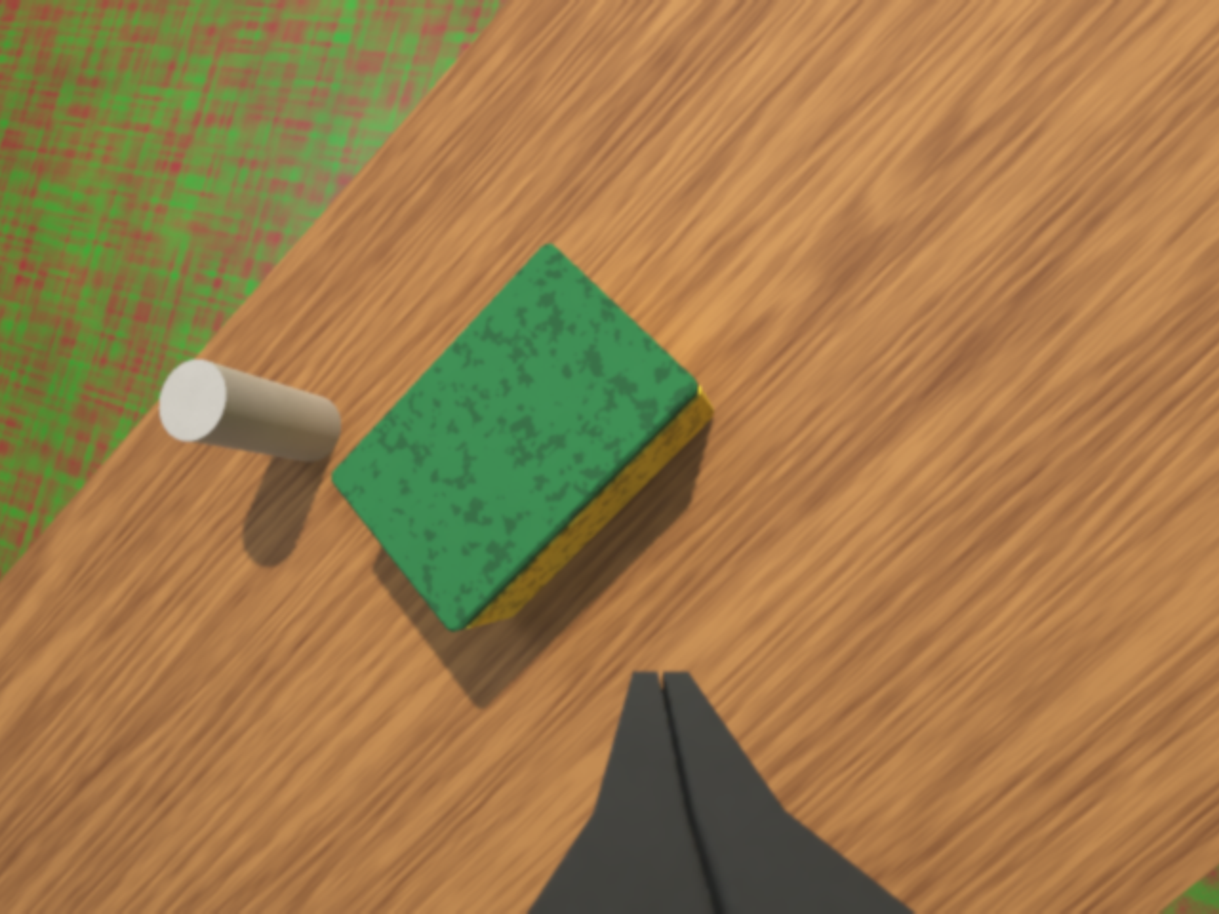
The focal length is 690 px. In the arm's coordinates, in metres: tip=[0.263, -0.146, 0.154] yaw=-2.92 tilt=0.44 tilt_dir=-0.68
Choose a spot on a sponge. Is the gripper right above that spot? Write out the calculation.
Sponge: pixel (520, 442)
Going straight down, the gripper lands at: (727, 616)
Gap right in the image ≈ -0.051 m
Gap up in the image ≈ 0.048 m
Image right, in the arm's axes = (cos(yaw), sin(yaw)) = (cos(-2.92), sin(-2.92)) = (-0.976, -0.220)
Image up, in the arm's axes = (-sin(yaw), cos(yaw)) = (0.220, -0.976)
Move = gap right × image right + gap up × image up = -0.051 × (-0.976, -0.220) + 0.048 × (0.220, -0.976) = (0.060, -0.036) m
New position = tip + move = (0.263, -0.146) + (0.060, -0.036) = (0.323, -0.182) m
Length of the move = √(0.060² + (-0.036)²) = 0.070 m
Lined up (within 0.02 m)? 0.070 ≥ 0.02, so no
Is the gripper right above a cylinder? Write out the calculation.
Cylinder: pixel (246, 414)
Going straight down, the gripper lands at: (727, 616)
Gap right in the image ≈ -0.137 m
Gap up in the image ≈ 0.060 m
Image right, in the arm's axes = (cos(yaw), sin(yaw)) = (cos(-2.92), sin(-2.92)) = (-0.976, -0.220)
Image up, in the arm's axes = (-sin(yaw), cos(yaw)) = (0.220, -0.976)
Move = gap right × image right + gap up × image up = -0.137 × (-0.976, -0.220) + 0.060 × (0.220, -0.976) = (0.147, -0.028) m
New position = tip + move = (0.263, -0.146) + (0.147, -0.028) = (0.410, -0.174) m
Length of the move = √(0.147² + (-0.028)²) = 0.150 m
Lined up (within 0.02 m)? 0.150 ≥ 0.02, so no
